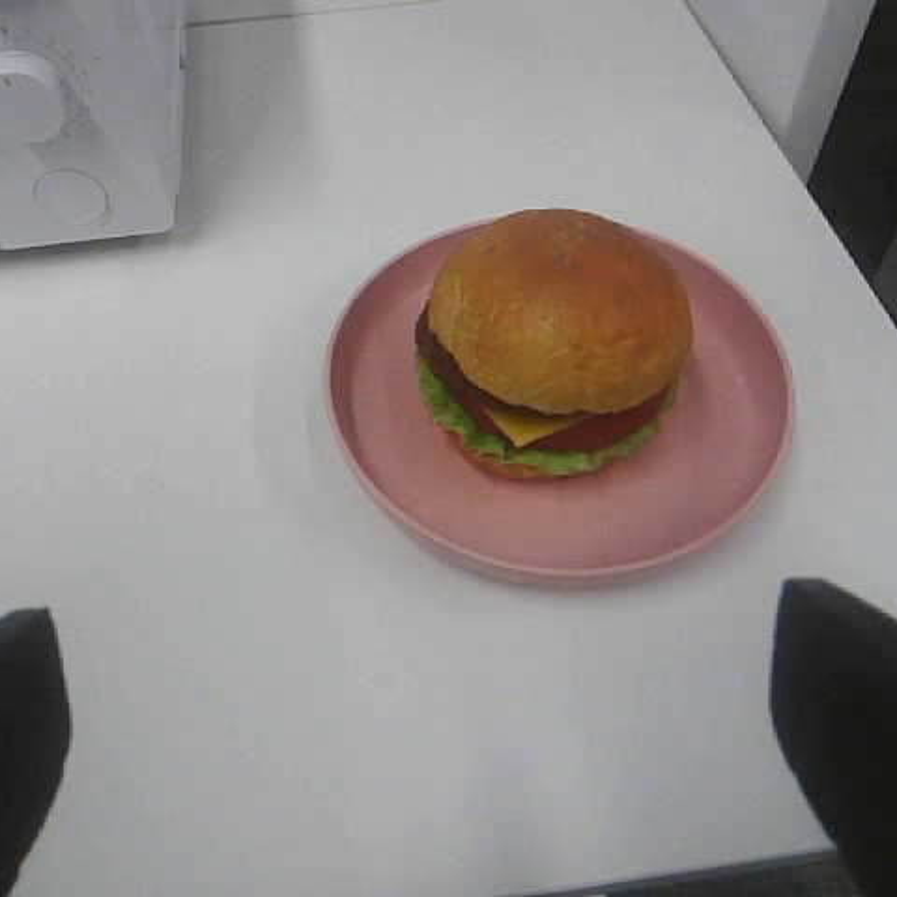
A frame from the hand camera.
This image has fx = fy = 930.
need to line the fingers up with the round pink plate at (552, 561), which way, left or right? right
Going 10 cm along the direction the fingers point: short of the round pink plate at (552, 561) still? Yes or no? yes
